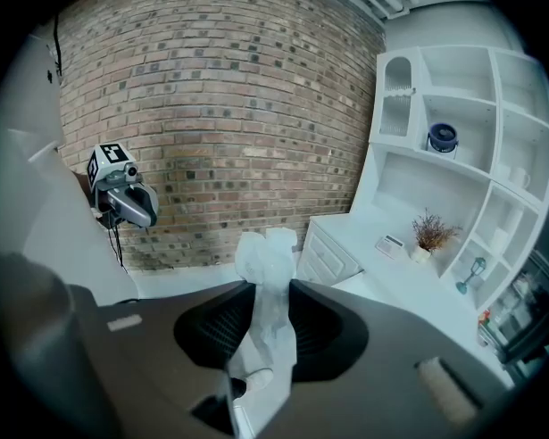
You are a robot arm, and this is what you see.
Input: Under 1 m from the camera, the spot at (237, 199)?
Output: Yep.
Input: Under 0.33 m from the camera, the spot at (203, 161)?
Output: Nope.
Input: Under 0.53 m from the camera, the spot at (183, 261)?
Output: Nope.
Input: Under 0.3 m from the camera, the spot at (300, 101)?
Output: Nope.
Input: Under 1.8 m from the camera, the spot at (196, 260)?
Output: Yep.
Input: Under 0.2 m from the camera, the spot at (183, 142)?
Output: Nope.
Input: Say how far the spot at (203, 161) is from the spot at (183, 261).
Output: The distance of the spot at (203, 161) from the spot at (183, 261) is about 0.67 m.
Input: Please report the distance between the lens and the spot at (309, 255).
Output: From the viewpoint of this photo, the spot at (309, 255) is 0.85 m away.
